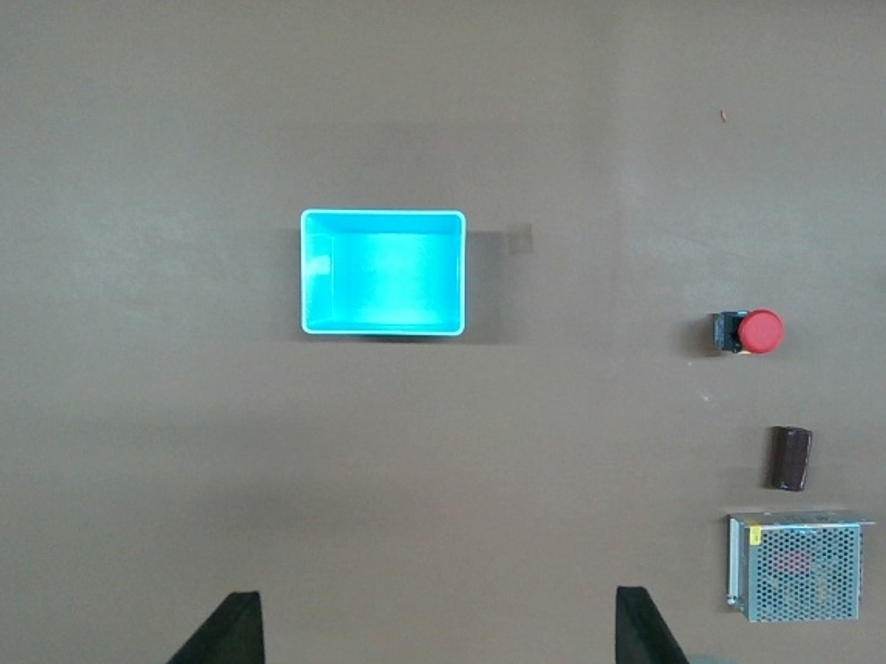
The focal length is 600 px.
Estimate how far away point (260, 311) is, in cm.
59.7
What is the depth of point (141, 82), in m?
0.574
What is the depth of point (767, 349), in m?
0.535
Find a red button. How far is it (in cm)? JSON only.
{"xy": [761, 328], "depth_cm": 53.3}
